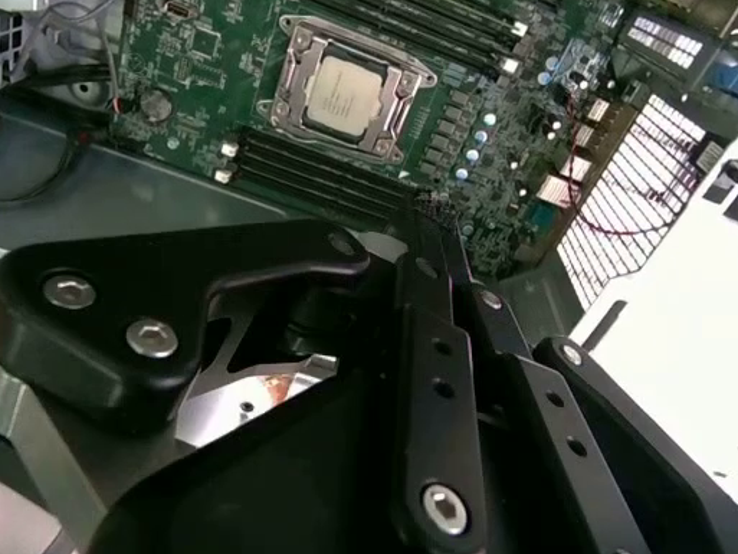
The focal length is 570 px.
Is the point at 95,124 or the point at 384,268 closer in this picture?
the point at 384,268

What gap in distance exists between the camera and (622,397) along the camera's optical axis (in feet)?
0.356

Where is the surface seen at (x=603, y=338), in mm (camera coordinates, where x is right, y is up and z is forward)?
(122, -32, 295)

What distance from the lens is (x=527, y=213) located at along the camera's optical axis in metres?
0.404

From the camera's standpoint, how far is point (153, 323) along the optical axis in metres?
0.076

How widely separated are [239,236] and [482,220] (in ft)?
1.073

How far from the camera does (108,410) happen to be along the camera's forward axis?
0.070m

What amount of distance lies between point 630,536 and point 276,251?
69 millimetres

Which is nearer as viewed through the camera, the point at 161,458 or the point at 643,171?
the point at 161,458

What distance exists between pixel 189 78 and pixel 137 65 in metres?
0.034

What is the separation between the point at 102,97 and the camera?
0.392 meters

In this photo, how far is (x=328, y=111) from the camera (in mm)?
365

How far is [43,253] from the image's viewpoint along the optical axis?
0.256 feet

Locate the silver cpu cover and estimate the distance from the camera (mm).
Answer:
[297, 68], 355 mm

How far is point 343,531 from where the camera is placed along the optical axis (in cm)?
6.5

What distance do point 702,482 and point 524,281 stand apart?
0.928 ft

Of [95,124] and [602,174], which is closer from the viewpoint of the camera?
[602,174]

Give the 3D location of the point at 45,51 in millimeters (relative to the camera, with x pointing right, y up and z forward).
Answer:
(-216, 151, 377)
